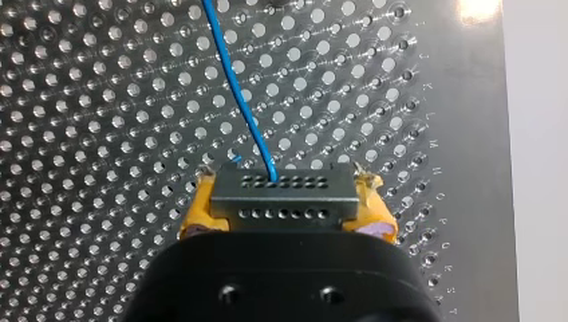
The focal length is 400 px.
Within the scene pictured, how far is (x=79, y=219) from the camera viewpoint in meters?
0.338

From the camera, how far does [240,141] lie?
0.983 feet

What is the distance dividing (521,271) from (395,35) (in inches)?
8.33

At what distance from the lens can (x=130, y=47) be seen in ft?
0.942

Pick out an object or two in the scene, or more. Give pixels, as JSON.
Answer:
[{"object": "blue cable", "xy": [237, 94]}, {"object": "connector", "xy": [281, 188]}]

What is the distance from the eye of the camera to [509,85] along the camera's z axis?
0.274 metres

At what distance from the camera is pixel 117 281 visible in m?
0.355

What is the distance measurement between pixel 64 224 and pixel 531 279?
1.263ft

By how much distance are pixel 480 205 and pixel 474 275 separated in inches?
2.31

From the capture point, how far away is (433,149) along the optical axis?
285 mm

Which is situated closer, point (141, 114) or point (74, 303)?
point (141, 114)

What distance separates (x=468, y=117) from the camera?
27.5 centimetres

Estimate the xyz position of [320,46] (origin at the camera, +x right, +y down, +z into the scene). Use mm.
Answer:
(26, -80, 271)

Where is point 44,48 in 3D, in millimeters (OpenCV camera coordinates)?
(-174, -85, 295)

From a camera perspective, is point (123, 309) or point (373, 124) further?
point (123, 309)

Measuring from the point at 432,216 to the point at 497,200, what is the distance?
0.046m

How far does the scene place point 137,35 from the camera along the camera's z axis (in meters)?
0.284

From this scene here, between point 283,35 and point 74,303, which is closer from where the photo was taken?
point 283,35
